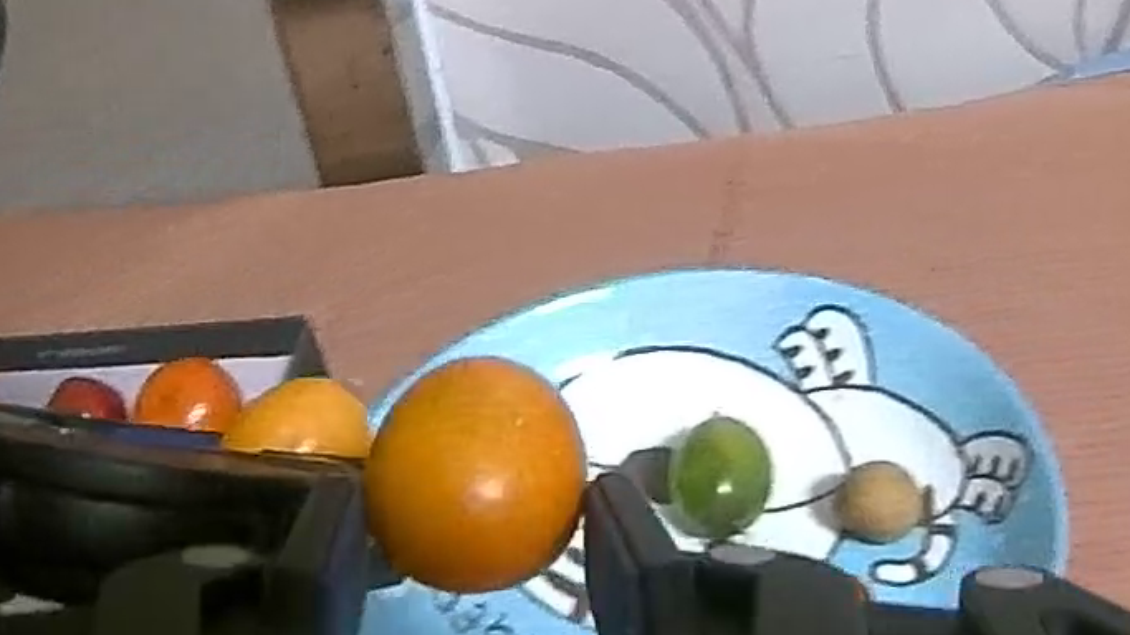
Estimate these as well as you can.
Operator: Which is closer: the orange at <478, 453>, the green fruit at <717, 475>?
A) the orange B) the green fruit
Robot: A)
Operator: 10 millimeters of clearance, enough for the orange at <478, 453>?
A) No B) Yes
Robot: A)
